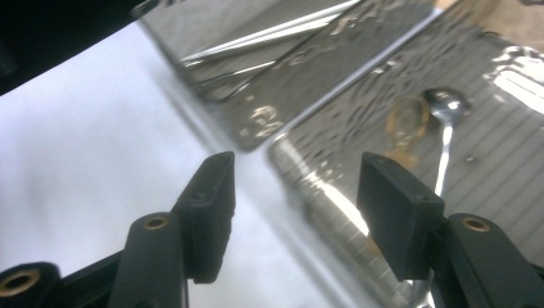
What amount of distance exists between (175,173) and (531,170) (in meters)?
0.284

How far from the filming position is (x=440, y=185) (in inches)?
8.21

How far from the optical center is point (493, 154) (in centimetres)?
21.3

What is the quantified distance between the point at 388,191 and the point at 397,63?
0.483ft

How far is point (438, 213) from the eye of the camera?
0.223 ft

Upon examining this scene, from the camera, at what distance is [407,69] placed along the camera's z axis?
0.213 m

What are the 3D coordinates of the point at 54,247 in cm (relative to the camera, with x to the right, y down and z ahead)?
(-18.8, 8.1, 24.0)

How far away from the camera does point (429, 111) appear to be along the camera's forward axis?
239 mm

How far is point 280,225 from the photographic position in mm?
218

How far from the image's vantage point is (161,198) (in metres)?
0.246

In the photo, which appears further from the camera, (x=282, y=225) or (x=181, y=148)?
(x=181, y=148)

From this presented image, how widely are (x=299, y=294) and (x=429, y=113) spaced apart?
181 mm

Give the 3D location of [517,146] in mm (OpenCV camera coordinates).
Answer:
(189, -5, 213)

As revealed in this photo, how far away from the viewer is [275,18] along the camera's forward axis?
330mm

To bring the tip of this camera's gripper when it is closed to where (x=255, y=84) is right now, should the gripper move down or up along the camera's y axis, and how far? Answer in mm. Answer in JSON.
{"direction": "up", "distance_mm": 55}

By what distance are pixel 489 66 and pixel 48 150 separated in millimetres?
442

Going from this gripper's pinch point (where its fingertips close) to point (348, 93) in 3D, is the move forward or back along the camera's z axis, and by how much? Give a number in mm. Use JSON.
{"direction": "forward", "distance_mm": 67}

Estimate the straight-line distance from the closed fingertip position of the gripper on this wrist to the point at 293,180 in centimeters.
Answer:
4.1

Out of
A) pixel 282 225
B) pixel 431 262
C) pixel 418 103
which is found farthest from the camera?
pixel 418 103

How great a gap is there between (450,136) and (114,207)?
0.294 metres

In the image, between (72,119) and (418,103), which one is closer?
(418,103)

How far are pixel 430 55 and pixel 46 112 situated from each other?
40.1cm

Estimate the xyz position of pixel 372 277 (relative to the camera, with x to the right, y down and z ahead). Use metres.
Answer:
(0.067, 0.083, 0.185)

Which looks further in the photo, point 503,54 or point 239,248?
point 503,54

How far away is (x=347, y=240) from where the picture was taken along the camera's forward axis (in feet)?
0.658

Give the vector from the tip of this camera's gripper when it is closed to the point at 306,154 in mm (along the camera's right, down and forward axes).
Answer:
(16, -6, 91)

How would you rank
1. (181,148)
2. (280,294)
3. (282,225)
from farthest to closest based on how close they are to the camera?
(181,148) > (282,225) > (280,294)
